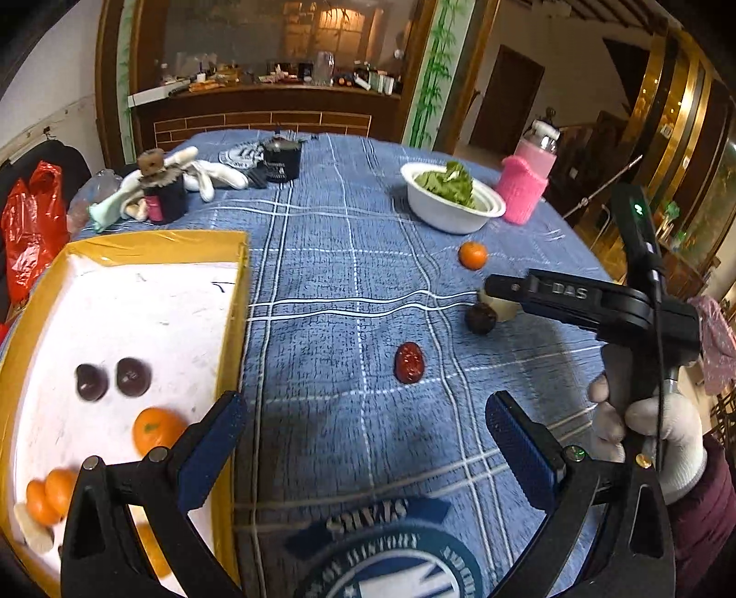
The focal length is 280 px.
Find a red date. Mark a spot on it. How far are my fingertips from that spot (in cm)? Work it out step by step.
Where the fingertips would meet: at (366, 383), depth ≈ 13.1 cm
Red date: at (409, 363), depth ≈ 19.3 cm
Forward = object depth - fingertip depth = 19.3 - 13.1 = 6.2 cm
Right of the fingertips ≈ 3.0 cm
Down from the fingertips ≈ 0.3 cm
Total distance = √(forward² + right² + down²) = √(6.2² + 3.0² + 0.3²) = 6.9 cm
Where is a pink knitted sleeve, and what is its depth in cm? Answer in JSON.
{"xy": [526, 188], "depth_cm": 37.1}
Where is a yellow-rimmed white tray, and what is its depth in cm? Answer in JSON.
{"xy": [156, 248], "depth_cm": 20.4}
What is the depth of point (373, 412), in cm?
17.6
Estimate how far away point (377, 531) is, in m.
0.124
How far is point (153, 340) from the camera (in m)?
0.174
